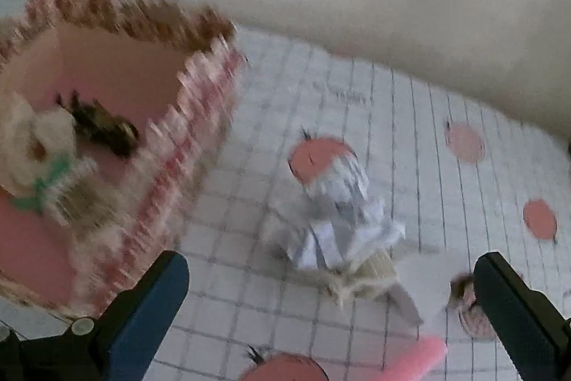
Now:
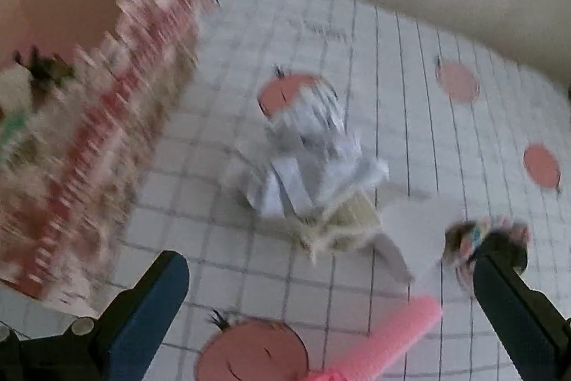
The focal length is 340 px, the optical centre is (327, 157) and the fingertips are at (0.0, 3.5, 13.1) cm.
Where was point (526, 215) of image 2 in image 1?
[523, 266]
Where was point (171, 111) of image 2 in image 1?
[210, 168]
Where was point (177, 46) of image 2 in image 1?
[221, 113]
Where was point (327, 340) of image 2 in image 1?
[347, 373]
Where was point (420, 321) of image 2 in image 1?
[427, 357]
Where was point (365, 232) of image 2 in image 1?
[383, 282]
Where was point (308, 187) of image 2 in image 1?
[340, 246]
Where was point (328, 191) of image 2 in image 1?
[356, 249]
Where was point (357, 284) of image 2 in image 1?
[374, 326]
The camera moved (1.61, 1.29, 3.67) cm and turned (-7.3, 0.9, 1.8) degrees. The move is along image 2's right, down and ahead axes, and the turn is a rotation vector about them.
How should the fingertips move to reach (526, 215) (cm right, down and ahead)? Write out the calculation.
Same point in image 1: (523, 266)
Lens distortion: too large to triangulate
Depth by eye ~ 29.6 cm
Right of the camera ~ 19.9 cm
Down from the camera ~ 5.9 cm
Offset = (right, down, depth) - fingertips = (19.9, 5.9, 29.6) - (0.0, 3.5, 13.1) = (19.9, 2.4, 16.5) cm
Would closing now pinch that exact spot? no
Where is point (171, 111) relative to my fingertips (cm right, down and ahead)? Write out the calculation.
Same point in image 1: (210, 168)
Lens distortion: too large to triangulate
Depth by eye ~ 24.0 cm
Right of the camera ~ -12.0 cm
Down from the camera ~ -3.6 cm
Offset = (right, down, depth) - fingertips = (-12.0, -3.6, 24.0) - (0.0, 3.5, 13.1) = (-12.0, -7.1, 10.9) cm
Would closing now pinch that exact spot? no
